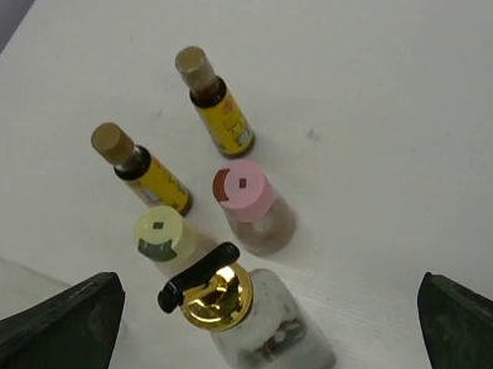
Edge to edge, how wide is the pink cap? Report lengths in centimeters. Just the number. 4.3
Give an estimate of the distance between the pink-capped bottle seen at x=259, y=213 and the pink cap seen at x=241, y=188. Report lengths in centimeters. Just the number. 2.7
